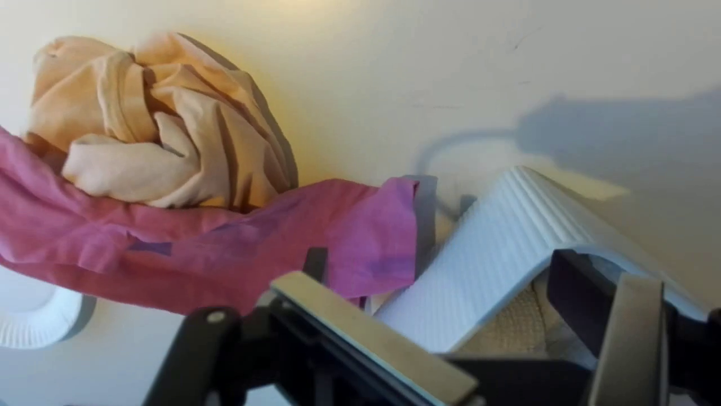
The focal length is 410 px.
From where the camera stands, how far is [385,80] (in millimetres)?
325

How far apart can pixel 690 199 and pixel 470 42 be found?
21.3 cm

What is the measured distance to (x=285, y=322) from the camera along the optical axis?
10.5 cm

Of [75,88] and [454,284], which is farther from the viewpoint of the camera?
[75,88]

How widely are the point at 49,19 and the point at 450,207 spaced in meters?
0.373

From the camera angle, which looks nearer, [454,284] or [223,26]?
[454,284]

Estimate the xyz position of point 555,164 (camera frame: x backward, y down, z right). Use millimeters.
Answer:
(-331, -32, 154)

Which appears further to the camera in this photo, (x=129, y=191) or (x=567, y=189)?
(x=567, y=189)

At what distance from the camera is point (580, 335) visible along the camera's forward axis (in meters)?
0.140

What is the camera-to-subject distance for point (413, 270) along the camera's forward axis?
0.332 m

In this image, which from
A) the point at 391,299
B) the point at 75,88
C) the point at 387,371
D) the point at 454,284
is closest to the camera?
the point at 387,371

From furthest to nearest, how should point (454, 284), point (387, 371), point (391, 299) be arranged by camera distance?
point (391, 299), point (454, 284), point (387, 371)

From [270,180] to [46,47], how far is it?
21.5 centimetres

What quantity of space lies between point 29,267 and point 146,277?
7.9 centimetres

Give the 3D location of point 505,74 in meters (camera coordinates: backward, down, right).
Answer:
(-0.310, -0.098, 0.107)

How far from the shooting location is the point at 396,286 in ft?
1.125

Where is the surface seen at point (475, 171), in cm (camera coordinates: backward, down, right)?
(-34.3, -2.8, 9.3)

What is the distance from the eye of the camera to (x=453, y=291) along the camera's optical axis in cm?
26.0

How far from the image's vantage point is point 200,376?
0.274ft

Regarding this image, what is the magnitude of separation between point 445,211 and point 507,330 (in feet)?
0.366

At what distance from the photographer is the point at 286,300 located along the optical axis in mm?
111

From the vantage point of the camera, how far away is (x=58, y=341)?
0.493 m

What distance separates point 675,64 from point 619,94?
3.8 centimetres
